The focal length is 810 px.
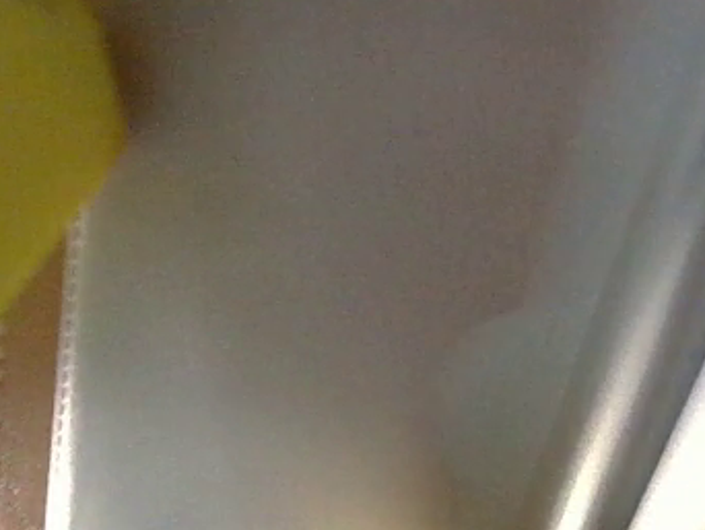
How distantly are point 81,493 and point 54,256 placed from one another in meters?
0.035

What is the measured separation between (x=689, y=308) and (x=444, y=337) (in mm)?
26

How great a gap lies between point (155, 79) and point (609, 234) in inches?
2.21

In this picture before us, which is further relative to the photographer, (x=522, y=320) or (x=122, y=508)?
(x=122, y=508)

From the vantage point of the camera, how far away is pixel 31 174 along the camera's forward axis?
77mm

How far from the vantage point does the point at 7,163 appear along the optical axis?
2.88 inches

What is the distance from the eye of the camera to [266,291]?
0.318ft

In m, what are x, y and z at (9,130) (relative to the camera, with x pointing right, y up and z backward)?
(-0.029, 0.011, -0.073)

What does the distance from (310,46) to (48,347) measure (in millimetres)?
59

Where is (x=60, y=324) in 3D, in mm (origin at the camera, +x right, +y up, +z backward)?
(-40, -9, -116)

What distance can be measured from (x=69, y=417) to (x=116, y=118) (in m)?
0.046

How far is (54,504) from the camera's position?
0.124m

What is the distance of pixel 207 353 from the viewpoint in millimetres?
103

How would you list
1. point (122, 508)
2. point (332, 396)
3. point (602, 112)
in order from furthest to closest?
point (122, 508), point (332, 396), point (602, 112)

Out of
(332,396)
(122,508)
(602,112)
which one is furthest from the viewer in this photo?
(122,508)

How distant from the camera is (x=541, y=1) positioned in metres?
0.076

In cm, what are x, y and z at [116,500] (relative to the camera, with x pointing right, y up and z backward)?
(-3.3, -3.4, -11.7)

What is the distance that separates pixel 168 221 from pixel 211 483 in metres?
0.034

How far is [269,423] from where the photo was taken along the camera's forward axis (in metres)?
0.100

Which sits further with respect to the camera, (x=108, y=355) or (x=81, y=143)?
(x=108, y=355)

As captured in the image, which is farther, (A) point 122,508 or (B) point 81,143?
(A) point 122,508

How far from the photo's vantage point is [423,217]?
0.085 m

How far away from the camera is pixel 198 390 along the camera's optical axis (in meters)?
0.105
